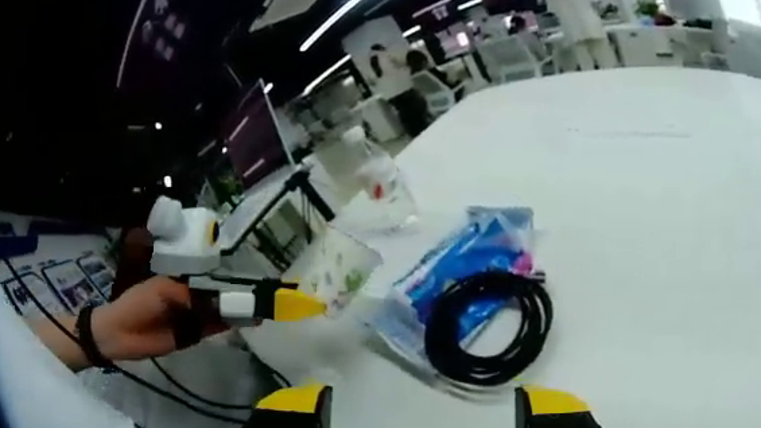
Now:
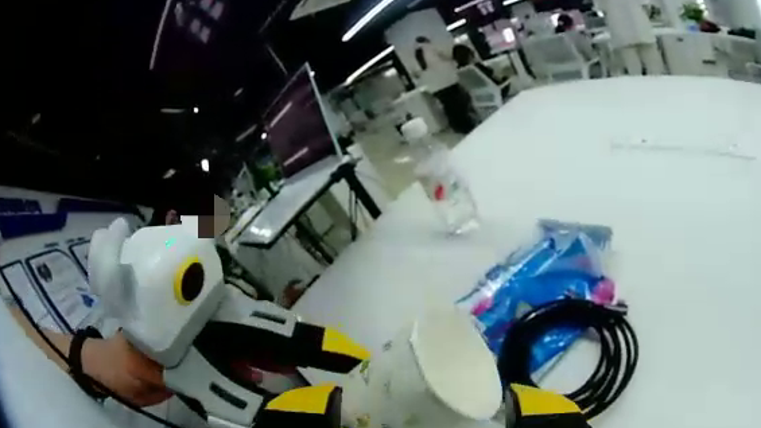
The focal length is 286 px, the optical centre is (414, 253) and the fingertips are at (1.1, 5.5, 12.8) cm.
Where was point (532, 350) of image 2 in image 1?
[460, 321]
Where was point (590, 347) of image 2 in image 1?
[513, 315]
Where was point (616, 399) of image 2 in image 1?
[536, 357]
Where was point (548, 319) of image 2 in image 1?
[472, 292]
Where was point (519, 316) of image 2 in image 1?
[444, 290]
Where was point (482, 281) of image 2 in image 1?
[417, 266]
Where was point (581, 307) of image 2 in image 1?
[501, 278]
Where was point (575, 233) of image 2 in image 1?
[494, 214]
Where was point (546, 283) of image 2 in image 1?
[469, 260]
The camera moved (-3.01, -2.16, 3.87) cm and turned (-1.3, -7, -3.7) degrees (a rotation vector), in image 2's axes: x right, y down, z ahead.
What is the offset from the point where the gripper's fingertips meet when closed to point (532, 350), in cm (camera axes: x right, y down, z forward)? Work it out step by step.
Match in image 1: (460, 321)
Lens distortion: too large to triangulate
Depth ~ 21.7 cm
Right of the camera ~ 10.0 cm
Down from the camera ~ 8.2 cm
Offset = (right, down, depth) - fingertips = (10.0, 8.2, 21.7) - (1.1, 5.5, 12.8) = (8.9, 2.7, 8.9) cm
Between the fingers? no
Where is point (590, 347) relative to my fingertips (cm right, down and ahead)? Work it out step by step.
Match in image 1: (513, 315)
Lens distortion: too large to triangulate
Depth ~ 20.0 cm
Right of the camera ~ 14.9 cm
Down from the camera ~ 8.0 cm
Offset = (right, down, depth) - fingertips = (14.9, 8.0, 20.0) - (1.1, 5.5, 12.8) = (13.8, 2.5, 7.2) cm
Between the fingers? no
